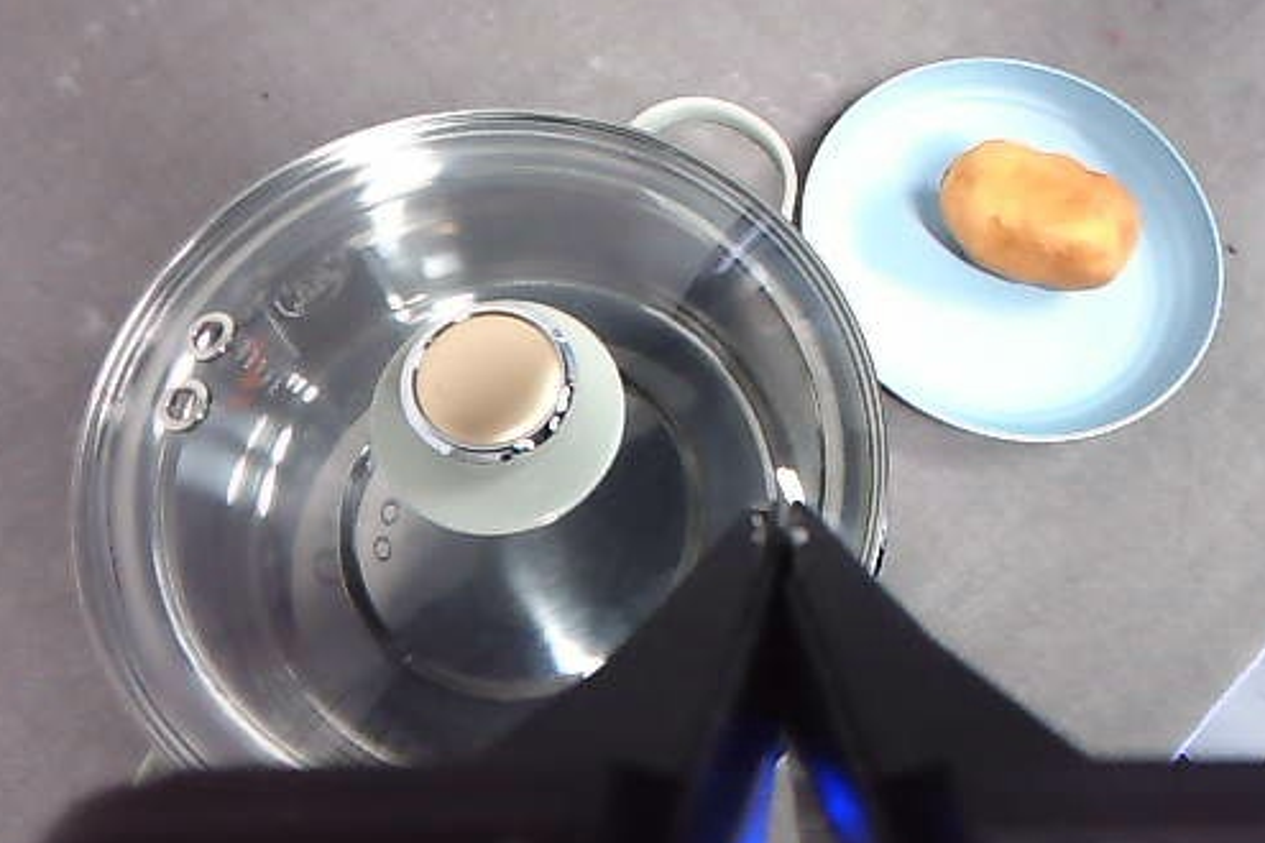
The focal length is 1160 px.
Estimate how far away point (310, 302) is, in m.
0.390
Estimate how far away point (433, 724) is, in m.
0.398
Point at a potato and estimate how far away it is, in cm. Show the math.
Position in the image: (1041, 213)
Edge pixels: (939, 189), (1136, 244)
Apparent span = √((1136 - 939)² + (244 - 189)²) = 205 px
True span ≈ 9.0 cm
Distance = focal length · true span / apparent span = 1160 · 9.0 / 205 = 50.9 cm
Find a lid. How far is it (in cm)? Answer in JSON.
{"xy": [246, 353], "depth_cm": 38.0}
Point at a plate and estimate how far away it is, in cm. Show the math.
Position in the image: (1066, 358)
Edge pixels: (927, 65), (1115, 428)
Apparent span = √((1115 - 927)² + (428 - 65)²) = 409 px
True span ≈ 20.1 cm
Distance = focal length · true span / apparent span = 1160 · 20.1 / 409 = 57.0 cm
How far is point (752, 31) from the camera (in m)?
0.600
